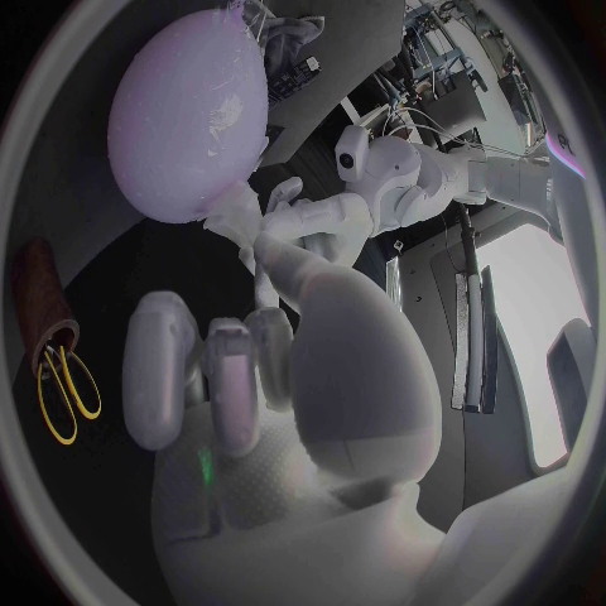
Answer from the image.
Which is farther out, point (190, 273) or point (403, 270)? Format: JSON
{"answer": "point (403, 270)"}
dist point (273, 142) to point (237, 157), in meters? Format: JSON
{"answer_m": 0.414}
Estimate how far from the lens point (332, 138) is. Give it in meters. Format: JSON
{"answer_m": 2.000}
